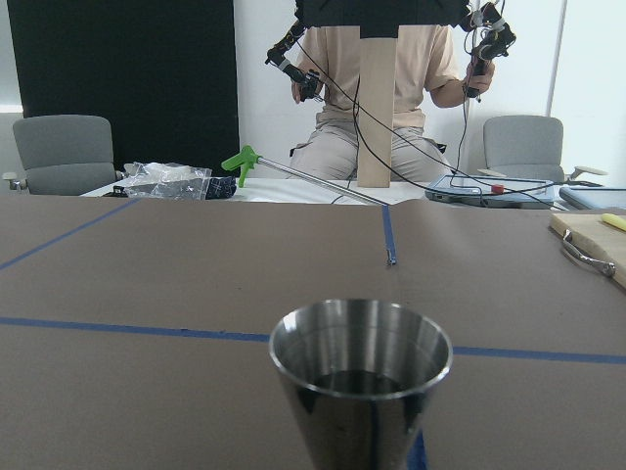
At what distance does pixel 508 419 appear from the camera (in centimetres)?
25.8

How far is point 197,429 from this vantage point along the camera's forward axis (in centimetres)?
25.2

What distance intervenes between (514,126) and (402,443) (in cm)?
248.8

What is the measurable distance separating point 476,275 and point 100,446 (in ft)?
1.162

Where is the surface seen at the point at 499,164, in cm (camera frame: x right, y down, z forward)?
(95.7, -37.9, 234.3)

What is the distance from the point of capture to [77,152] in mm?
2313

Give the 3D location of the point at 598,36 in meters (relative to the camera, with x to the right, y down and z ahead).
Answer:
(1.434, -1.012, 2.277)

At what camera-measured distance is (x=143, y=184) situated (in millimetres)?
1023

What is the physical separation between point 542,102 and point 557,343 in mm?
2445

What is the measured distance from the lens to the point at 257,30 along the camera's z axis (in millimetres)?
2352

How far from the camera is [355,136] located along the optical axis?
65.05 inches

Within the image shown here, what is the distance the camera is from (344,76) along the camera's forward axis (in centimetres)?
164.0

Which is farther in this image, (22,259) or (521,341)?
(22,259)

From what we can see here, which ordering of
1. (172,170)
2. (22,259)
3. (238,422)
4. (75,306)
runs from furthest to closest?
(172,170) > (22,259) > (75,306) > (238,422)

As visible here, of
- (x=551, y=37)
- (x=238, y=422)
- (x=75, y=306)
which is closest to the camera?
(x=238, y=422)

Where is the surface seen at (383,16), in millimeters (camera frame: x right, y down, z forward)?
(180, -565, 1161)

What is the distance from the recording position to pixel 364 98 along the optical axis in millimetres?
1234

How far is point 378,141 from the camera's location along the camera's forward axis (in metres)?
1.257

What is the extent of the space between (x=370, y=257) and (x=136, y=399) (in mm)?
290

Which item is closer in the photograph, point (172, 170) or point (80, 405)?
point (80, 405)

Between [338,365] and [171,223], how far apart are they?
524 millimetres

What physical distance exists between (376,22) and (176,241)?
0.894 meters

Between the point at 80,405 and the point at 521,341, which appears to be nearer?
the point at 80,405
